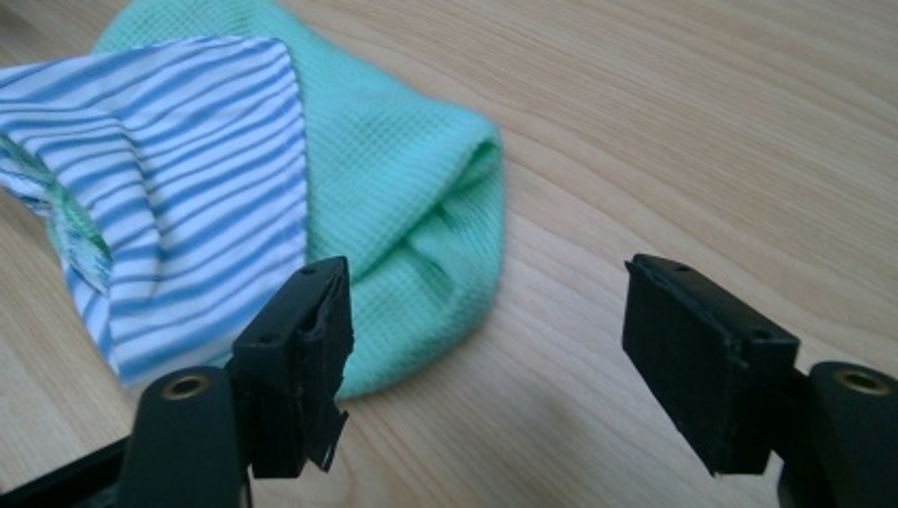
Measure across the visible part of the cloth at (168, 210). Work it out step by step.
Physical span ≈ 7.8 cm
Edge pixels: (49, 231), (306, 188)
Span in pixels = √((306 − 49)² + (231 − 188)²) = 261 px
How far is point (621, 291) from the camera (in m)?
0.144
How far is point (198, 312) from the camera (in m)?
0.129
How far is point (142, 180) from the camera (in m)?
0.143
